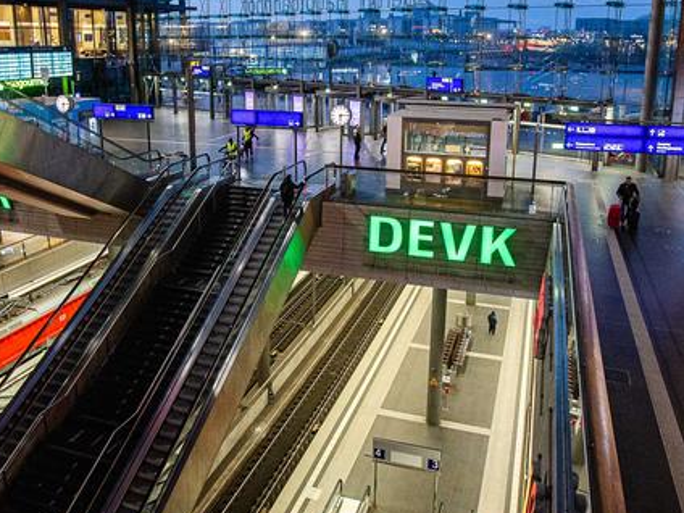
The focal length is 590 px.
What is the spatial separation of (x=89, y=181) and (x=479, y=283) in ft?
27.8

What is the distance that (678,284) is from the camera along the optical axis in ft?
35.3

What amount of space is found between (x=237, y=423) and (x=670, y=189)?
13.9m

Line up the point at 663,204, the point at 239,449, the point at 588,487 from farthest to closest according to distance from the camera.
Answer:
the point at 663,204, the point at 239,449, the point at 588,487

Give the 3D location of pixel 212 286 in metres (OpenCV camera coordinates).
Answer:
(-2.26, 0.47, 10.31)

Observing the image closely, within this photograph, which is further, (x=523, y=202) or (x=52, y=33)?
(x=52, y=33)

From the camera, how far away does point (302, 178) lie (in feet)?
42.8

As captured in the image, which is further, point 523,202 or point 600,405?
point 523,202

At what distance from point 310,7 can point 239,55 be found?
512cm

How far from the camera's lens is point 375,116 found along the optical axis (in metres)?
24.4

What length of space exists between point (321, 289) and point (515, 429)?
7573 mm

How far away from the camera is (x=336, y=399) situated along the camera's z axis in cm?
1609

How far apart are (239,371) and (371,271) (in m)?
4.02

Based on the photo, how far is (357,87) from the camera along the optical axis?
2389cm

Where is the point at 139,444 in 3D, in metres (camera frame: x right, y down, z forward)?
(-2.71, 2.44, 8.15)

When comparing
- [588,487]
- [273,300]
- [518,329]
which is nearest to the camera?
[588,487]

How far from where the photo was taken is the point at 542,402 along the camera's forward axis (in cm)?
524

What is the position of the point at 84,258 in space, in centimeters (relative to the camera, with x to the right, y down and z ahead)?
(-822, 2, 1864)

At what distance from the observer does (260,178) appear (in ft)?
45.4

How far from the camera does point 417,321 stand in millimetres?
20626

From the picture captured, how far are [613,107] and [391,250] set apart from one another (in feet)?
48.9

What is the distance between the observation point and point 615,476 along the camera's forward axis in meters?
2.85

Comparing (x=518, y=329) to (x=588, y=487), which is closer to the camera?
(x=588, y=487)
